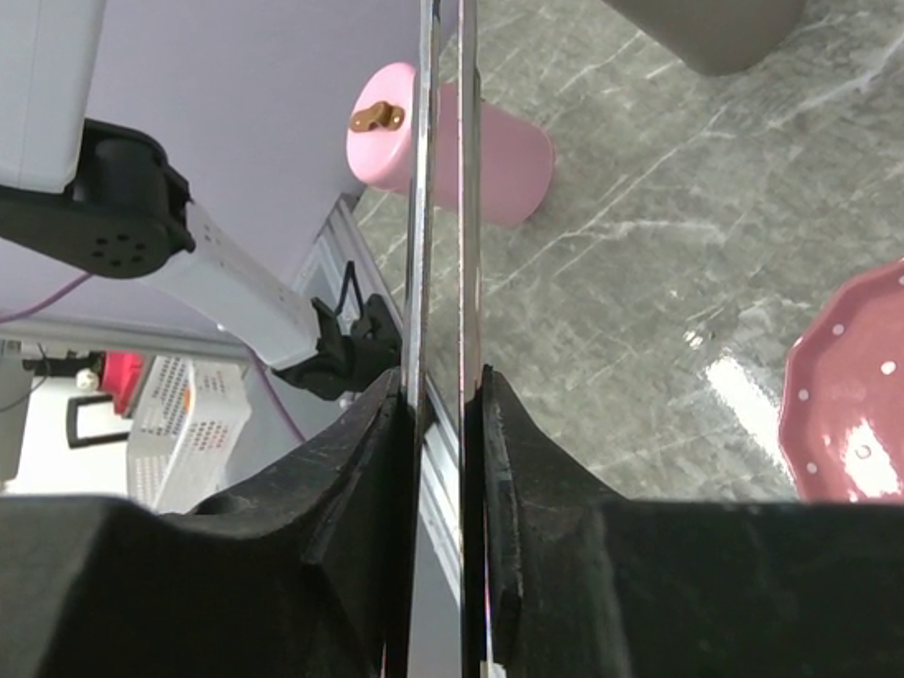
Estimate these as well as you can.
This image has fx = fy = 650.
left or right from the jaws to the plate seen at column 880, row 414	Right
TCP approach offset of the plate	4.1 inches
